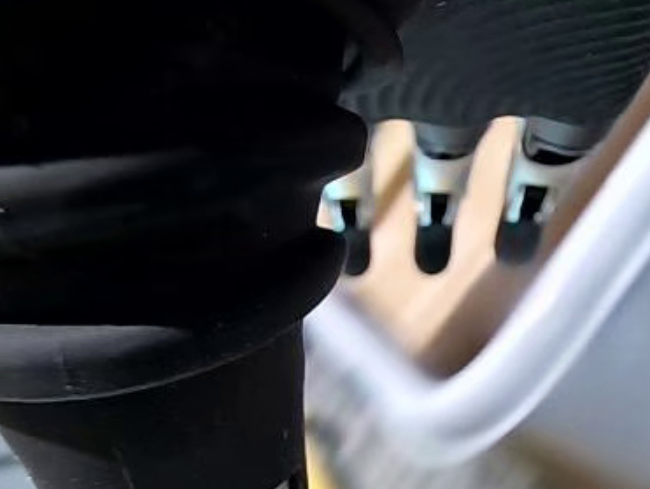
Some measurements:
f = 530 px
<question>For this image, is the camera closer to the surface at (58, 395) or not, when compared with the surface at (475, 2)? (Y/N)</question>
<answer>Y</answer>
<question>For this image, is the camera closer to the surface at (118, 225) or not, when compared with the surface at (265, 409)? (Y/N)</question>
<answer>Y</answer>
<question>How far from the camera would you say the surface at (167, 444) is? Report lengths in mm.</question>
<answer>75 millimeters</answer>
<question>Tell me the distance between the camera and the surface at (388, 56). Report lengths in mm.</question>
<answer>74 millimeters</answer>
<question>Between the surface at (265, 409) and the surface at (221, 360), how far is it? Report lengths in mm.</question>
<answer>20 millimeters</answer>
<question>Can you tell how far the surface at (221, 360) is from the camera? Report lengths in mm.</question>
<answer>64 millimeters</answer>
